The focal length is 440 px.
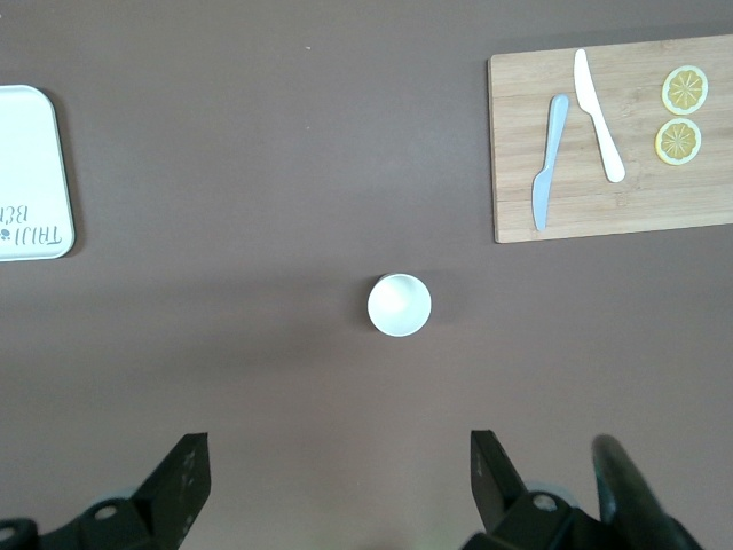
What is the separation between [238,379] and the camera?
2.068 ft

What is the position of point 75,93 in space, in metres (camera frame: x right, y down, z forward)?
(-0.380, -0.237, 0.567)

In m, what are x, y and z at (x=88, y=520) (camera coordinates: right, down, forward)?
(-0.064, 0.056, 0.101)

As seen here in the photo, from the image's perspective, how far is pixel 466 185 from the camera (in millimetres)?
592

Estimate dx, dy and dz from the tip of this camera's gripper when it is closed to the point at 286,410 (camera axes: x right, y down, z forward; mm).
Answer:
(-108, 133, 475)

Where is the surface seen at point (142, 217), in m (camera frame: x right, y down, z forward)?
(-0.305, -0.080, 0.593)

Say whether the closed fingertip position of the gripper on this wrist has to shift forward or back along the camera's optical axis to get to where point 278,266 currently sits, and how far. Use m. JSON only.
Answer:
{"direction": "forward", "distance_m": 0.442}

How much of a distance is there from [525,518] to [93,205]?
2.145 feet

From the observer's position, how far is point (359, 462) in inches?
25.70

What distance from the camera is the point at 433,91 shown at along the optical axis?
1.877 ft

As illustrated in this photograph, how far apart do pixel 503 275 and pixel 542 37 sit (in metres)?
0.312

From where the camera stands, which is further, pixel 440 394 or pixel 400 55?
pixel 440 394

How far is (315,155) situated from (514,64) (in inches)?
11.01

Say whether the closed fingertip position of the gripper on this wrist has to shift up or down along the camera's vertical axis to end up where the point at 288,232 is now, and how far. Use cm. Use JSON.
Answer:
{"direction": "up", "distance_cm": 12.0}

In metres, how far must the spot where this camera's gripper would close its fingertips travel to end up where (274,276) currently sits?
0.464

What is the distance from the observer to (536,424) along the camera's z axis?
2.122 feet

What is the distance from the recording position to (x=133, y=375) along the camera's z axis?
627 millimetres

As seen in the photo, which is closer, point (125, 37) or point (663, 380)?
point (125, 37)

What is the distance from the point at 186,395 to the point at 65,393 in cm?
17.3

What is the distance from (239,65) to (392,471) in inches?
23.66

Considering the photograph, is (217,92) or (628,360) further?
(628,360)

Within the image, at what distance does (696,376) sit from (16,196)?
38.55 inches

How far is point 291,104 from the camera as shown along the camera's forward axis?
0.573 m

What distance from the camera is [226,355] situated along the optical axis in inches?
24.59

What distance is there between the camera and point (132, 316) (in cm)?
61.4
